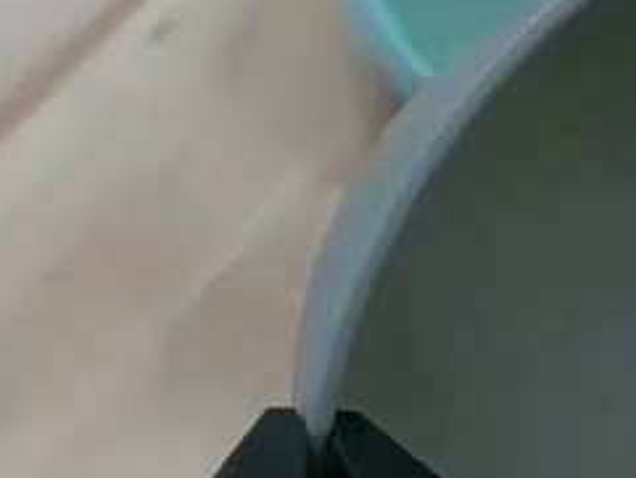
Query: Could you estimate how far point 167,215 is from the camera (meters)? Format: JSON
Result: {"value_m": 0.314}
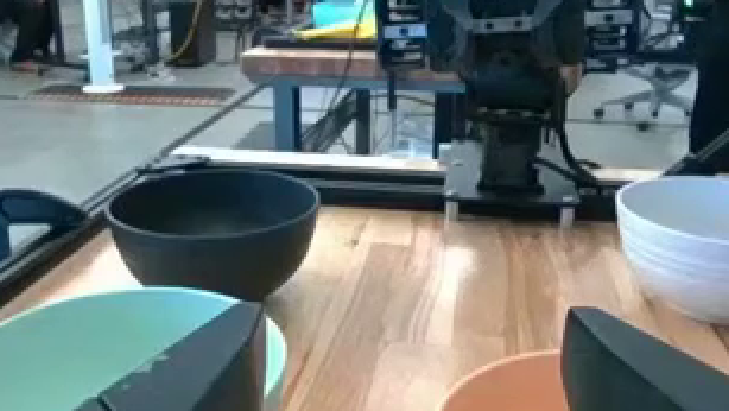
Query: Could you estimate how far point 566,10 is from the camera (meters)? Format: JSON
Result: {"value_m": 0.523}
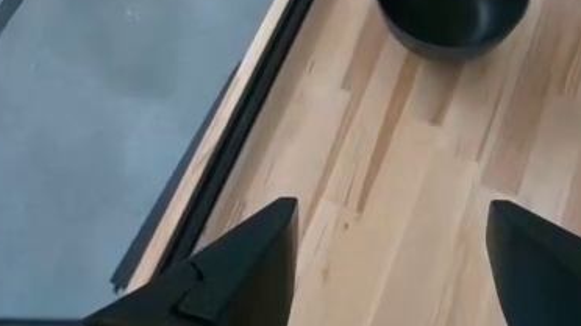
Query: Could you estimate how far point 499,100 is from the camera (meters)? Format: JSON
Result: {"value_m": 0.502}
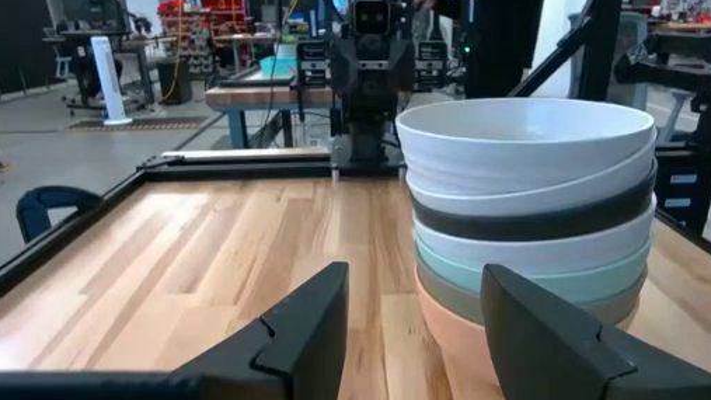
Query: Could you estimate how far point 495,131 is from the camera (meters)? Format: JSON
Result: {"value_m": 0.339}
